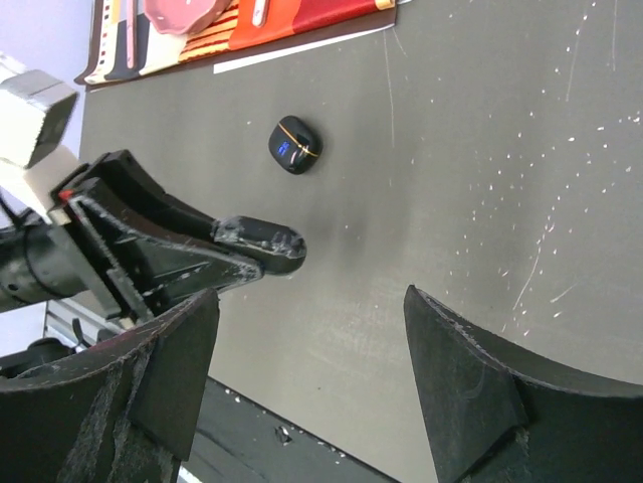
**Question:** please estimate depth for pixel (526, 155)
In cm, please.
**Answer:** 26.3 cm

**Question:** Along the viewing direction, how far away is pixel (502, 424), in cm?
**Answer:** 7.2 cm

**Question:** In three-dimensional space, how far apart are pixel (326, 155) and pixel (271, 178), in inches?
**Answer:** 2.7 in

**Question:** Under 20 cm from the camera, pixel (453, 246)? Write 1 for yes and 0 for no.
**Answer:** 0

